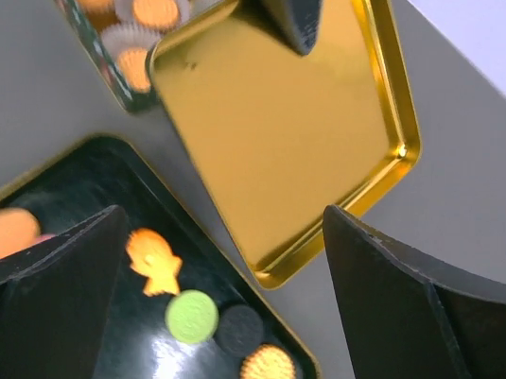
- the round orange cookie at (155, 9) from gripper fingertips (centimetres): 28.8
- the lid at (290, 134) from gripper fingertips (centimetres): 11.9
